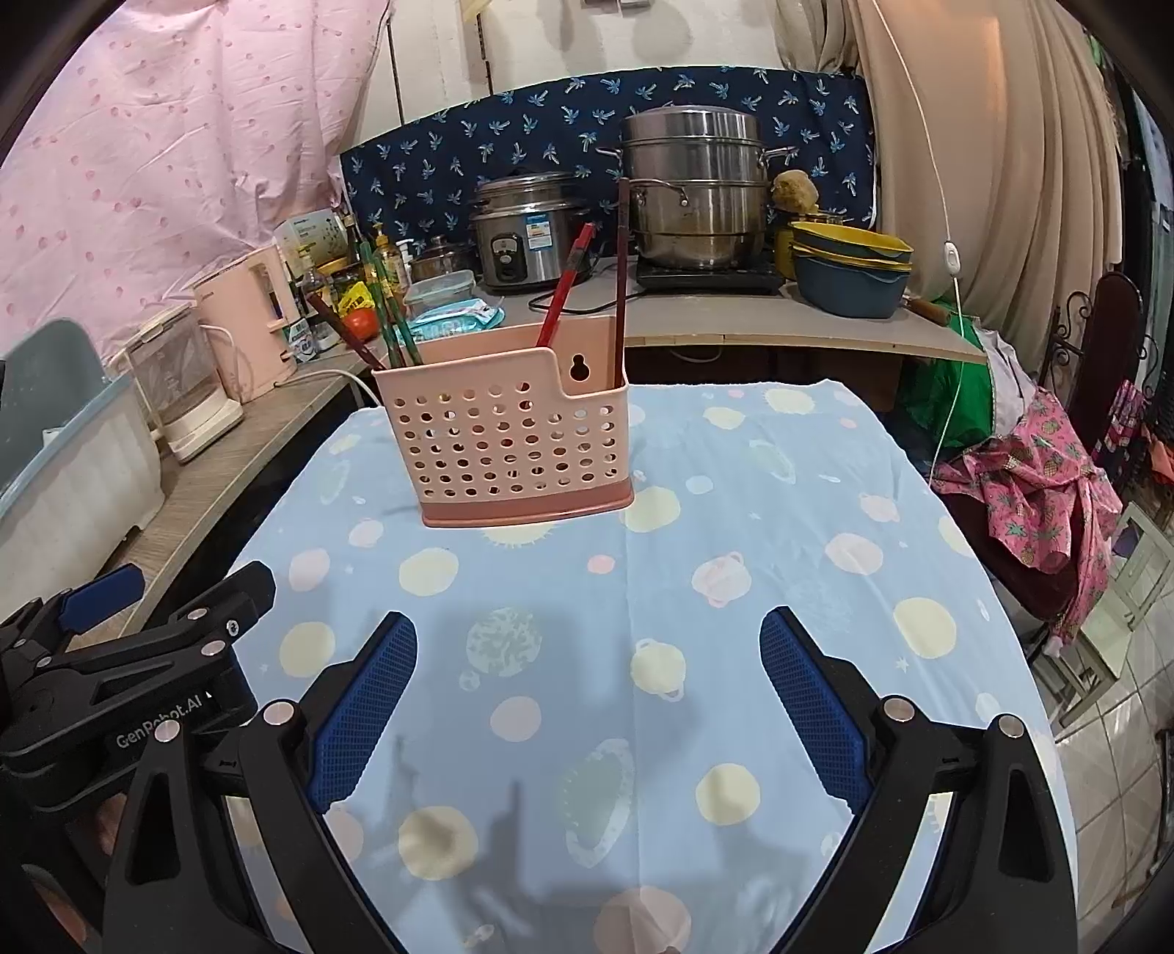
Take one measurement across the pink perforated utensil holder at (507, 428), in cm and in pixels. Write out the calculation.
Real size ≈ 15.9 cm
Opposite edges: (492, 330), (523, 523)
Size in the image = √((523 - 492)² + (523 - 330)²) = 195 px
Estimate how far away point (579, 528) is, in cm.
36.1
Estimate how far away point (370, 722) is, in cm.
8.1
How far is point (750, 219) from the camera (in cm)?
69.6
